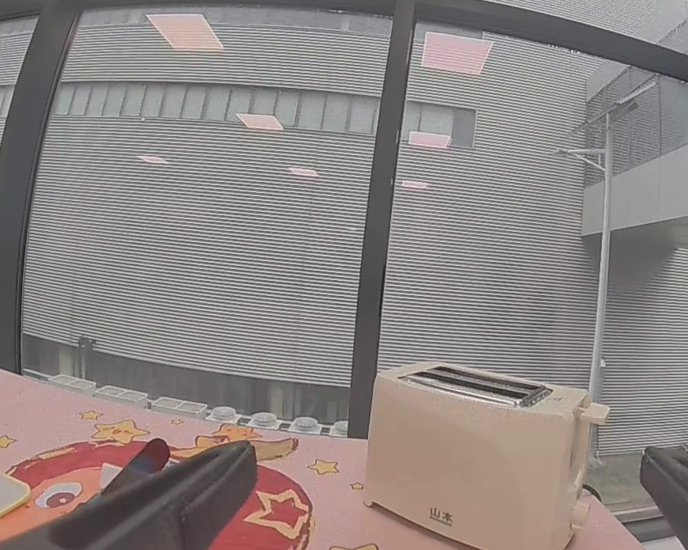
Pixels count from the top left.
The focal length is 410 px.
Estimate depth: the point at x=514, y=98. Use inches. The depth is 52.1in.
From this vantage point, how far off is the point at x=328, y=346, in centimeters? The point at x=328, y=346 sits about 143.9cm away.
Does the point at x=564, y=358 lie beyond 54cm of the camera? yes
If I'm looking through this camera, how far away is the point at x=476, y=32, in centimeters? Looks like 133.9cm.
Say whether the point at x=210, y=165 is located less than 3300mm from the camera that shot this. yes
